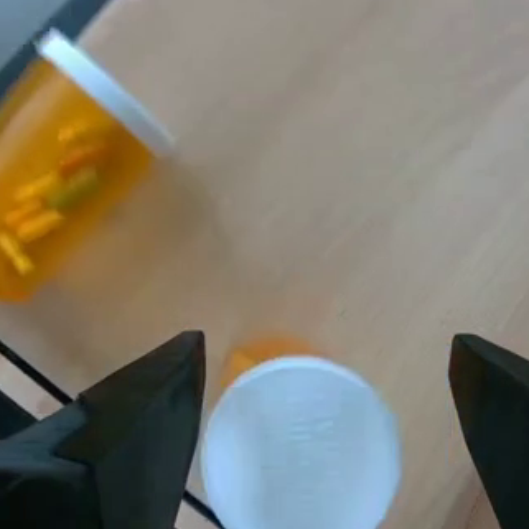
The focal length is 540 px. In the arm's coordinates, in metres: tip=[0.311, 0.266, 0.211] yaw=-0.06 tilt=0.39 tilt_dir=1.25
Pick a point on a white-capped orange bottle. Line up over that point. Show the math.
White-capped orange bottle: at (299, 449)
Going straight down, the gripper lands at: (339, 359)
Gap right in the picture ≈ -0.010 m
Gap up in the picture ≈ -0.015 m
Picture right, in the arm's axes = (cos(yaw), sin(yaw)) = (cos(-0.06), sin(-0.06)) = (0.998, -0.060)
Picture up, in the arm's axes = (-sin(yaw), cos(yaw)) = (0.060, 0.998)
Move = gap right · picture right + gap up · picture up = -0.010 · (0.998, -0.060) + (-0.015) · (0.060, 0.998) = (-0.011, -0.014) m
New position = tip + move = (0.311, 0.266) + (-0.011, -0.014) = (0.300, 0.252) m
Distance to move = √((-0.011)² + (-0.014)²) = 0.018 m
Lined up to begin with (within 0.02 m)? 0.018 < 0.02, so yes
